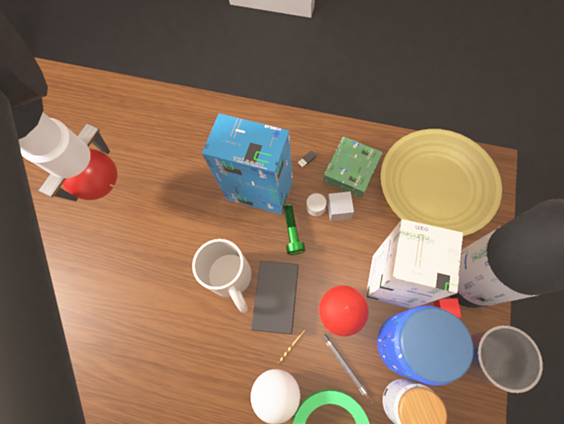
Please tell me the depth of the box at pixel (250, 162) as seen from the camera.

47.5 centimetres.

is the bolt at pixel (292, 233) behind the spot at (538, 313) depth-wise
Return a boolean.

False

Along the viewing direction, how far away is the spot at (224, 297)?

58.2 centimetres.

Distance from camera to the spot at (292, 238): does it exceed 30 centimetres? Return a boolean.

True

Say the depth of the spot at (480, 279).

45.1 centimetres.

How much distance separates the camera from the spot at (15, 287)?

20.2 centimetres.

Report the depth value at the spot at (438, 400).

43.0 centimetres.

